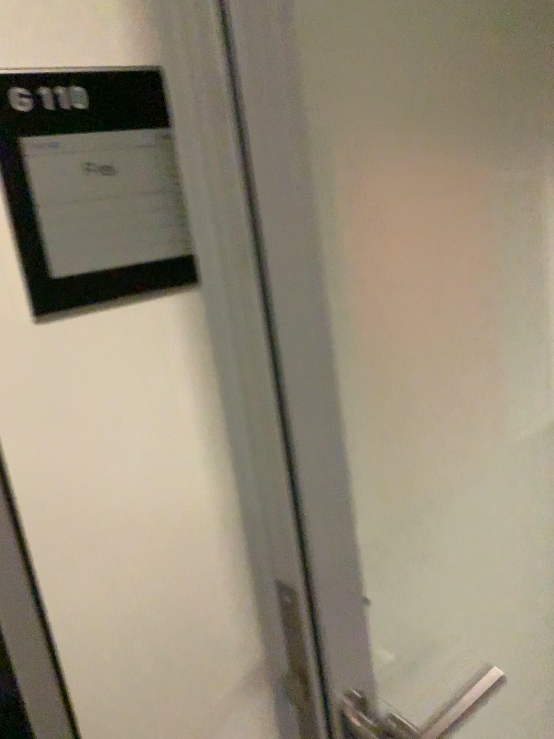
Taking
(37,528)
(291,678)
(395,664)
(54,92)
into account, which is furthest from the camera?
(395,664)

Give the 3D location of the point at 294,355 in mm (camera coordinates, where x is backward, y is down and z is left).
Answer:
(-565, -6, -17)

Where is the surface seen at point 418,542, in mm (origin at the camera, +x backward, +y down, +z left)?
(-957, 279, -220)

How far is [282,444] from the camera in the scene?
1.95 feet

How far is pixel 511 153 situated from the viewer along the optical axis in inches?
36.9

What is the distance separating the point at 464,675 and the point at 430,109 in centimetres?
89

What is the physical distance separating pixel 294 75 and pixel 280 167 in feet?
0.35

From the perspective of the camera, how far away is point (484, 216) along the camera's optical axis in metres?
0.91

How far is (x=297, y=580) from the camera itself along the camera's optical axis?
2.04ft

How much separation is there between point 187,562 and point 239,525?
0.25 ft

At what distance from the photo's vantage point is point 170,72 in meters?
0.56

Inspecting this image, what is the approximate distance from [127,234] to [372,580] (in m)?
0.62

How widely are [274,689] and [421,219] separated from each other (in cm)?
63

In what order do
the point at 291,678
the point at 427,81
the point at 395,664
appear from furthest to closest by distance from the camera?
the point at 395,664
the point at 427,81
the point at 291,678

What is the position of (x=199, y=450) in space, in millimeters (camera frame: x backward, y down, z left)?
(-688, 98, 85)

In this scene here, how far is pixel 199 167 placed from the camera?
0.55m

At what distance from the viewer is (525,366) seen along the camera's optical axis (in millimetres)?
1026

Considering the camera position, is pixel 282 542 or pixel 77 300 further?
pixel 282 542

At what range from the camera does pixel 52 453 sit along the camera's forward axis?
23.8 inches

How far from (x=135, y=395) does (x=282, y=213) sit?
0.24 meters

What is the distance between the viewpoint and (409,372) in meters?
0.89

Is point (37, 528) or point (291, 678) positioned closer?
point (37, 528)

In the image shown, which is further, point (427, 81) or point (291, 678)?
point (427, 81)
